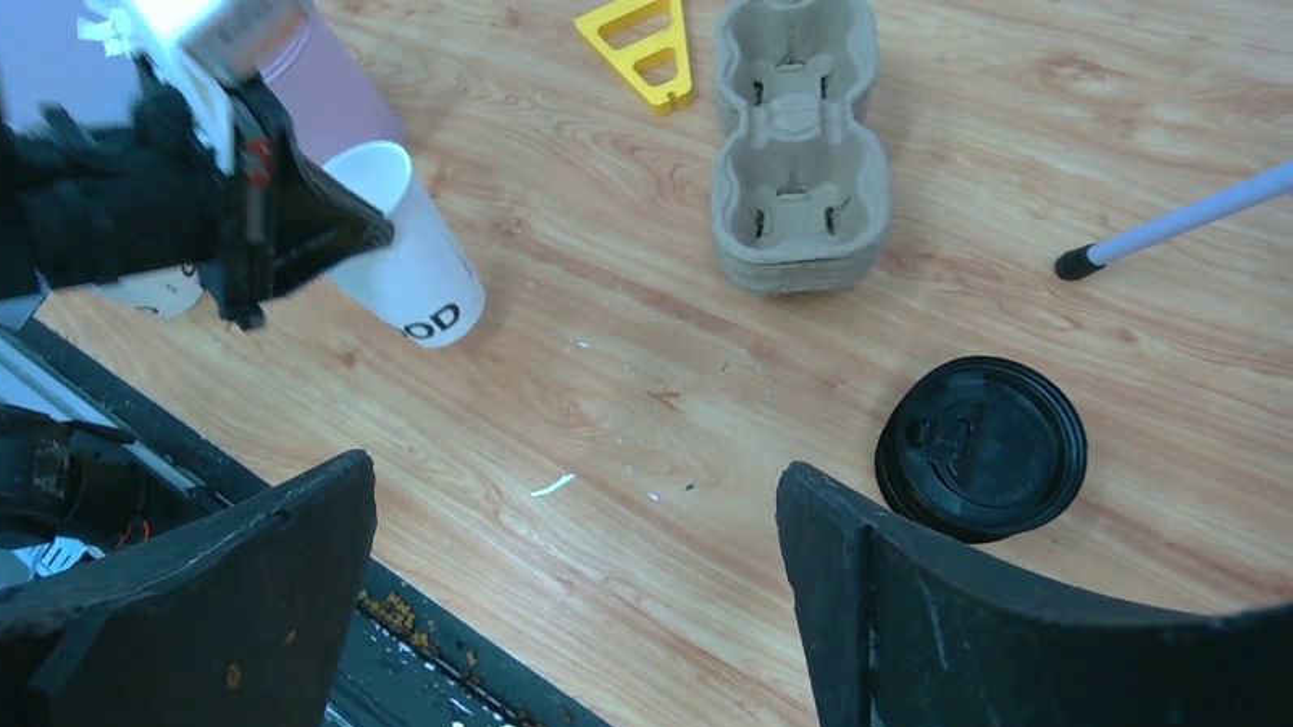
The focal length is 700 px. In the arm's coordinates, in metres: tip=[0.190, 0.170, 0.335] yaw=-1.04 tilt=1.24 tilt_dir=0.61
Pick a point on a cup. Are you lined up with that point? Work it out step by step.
Cup: at (417, 267)
Going straight down, the gripper lands at: (707, 580)
Error right in the image ≈ -0.146 m
Error up in the image ≈ 0.167 m
Image right, in the arm's axes = (cos(yaw), sin(yaw)) = (cos(-1.04), sin(-1.04)) = (0.506, -0.862)
Image up, in the arm's axes = (-sin(yaw), cos(yaw)) = (0.862, 0.506)
Move = error right * image right + error up * image up = -0.146 * (0.506, -0.862) + 0.167 * (0.862, 0.506) = (0.070, 0.210) m
Target = tip + move = (0.190, 0.170) + (0.070, 0.210) = (0.260, 0.380) m
Length of the move = sqrt(0.070^2 + 0.210^2) = 0.221 m
Lined up (within 0.02 m)? 0.221 >= 0.02, so no
